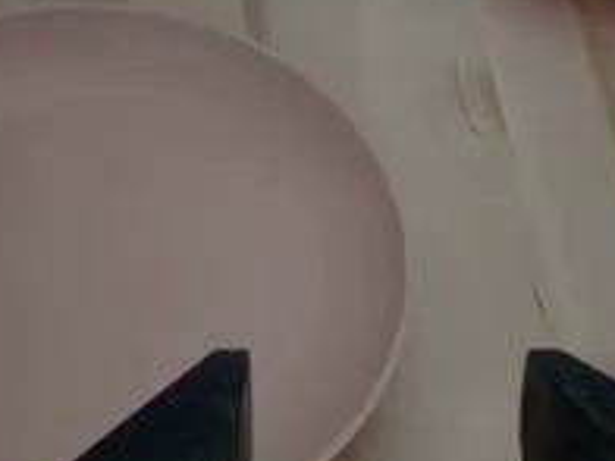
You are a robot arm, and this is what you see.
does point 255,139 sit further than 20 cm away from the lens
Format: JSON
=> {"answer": true}
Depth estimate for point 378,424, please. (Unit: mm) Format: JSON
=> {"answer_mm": 300}
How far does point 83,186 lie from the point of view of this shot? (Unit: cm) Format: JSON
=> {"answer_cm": 33.7}
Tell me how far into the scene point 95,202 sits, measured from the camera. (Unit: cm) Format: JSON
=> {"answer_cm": 33.3}
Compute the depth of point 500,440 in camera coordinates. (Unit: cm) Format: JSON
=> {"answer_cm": 30.2}
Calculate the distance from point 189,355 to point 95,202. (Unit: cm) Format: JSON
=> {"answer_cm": 6.6}
